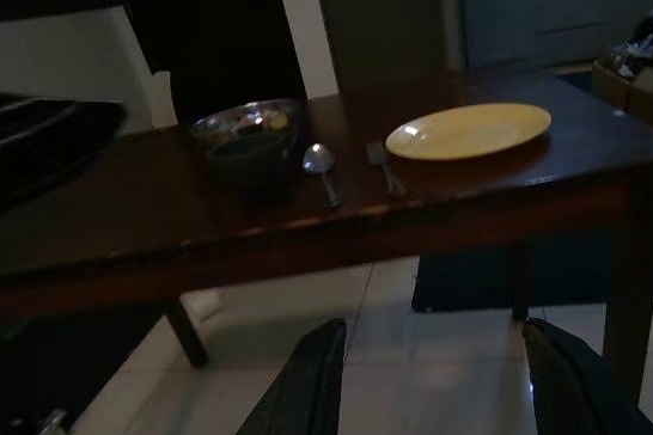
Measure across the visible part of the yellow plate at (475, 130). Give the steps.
True span ≈ 20.2 cm
Opposite edges: (385, 145), (550, 118)
Span in pixels = √((550 − 385)² + (145 − 118)²) = 167 px
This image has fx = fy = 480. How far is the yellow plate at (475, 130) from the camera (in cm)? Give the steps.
Depth = focal length × true span ÷ span in pixels = 480 × 20.2 ÷ 167 = 58.1 cm
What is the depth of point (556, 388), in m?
0.09
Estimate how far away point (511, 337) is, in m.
1.21
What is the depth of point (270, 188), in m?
0.56
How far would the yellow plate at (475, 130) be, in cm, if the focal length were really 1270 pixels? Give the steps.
Depth = focal length × true span ÷ span in pixels = 1270 × 20.2 ÷ 167 = 153.6 cm
